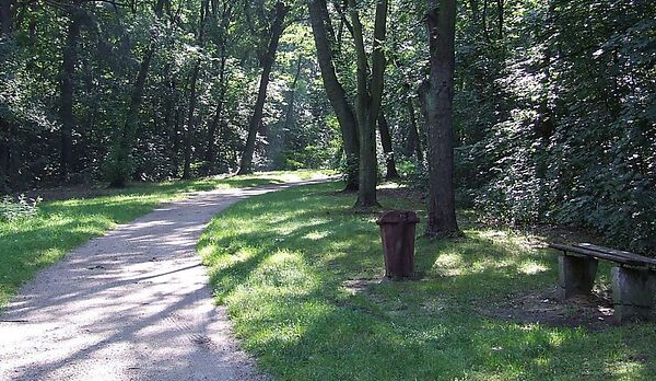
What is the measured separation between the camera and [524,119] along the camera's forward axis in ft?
48.0

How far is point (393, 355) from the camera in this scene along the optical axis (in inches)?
219

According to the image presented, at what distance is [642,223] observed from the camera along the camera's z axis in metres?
9.32

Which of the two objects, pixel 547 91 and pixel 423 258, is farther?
pixel 547 91

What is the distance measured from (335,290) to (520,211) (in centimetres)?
647

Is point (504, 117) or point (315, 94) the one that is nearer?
point (504, 117)

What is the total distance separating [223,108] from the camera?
43.0 metres

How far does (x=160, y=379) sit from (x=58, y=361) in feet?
3.41

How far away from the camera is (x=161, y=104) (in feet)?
122

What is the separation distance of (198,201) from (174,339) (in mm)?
15977

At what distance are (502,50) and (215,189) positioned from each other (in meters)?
14.2

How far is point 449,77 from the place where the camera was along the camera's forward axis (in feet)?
38.4

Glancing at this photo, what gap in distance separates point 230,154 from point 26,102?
24447 mm

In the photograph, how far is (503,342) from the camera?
5902 mm

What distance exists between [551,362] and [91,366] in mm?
3638

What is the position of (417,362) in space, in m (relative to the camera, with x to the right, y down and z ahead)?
(0.69, 1.33, 5.38)

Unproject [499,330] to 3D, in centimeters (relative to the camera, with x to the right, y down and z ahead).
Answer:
(156, 127, 637)

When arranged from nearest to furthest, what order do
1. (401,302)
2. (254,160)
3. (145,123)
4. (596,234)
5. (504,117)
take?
(401,302) < (596,234) < (504,117) < (145,123) < (254,160)

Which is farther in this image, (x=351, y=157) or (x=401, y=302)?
(x=351, y=157)

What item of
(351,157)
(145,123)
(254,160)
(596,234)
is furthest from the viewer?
(254,160)

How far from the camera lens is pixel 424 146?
30.3m

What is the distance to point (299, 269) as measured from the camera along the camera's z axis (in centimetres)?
954

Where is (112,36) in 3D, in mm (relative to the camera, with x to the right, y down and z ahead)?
(-7611, -5416, 24630)
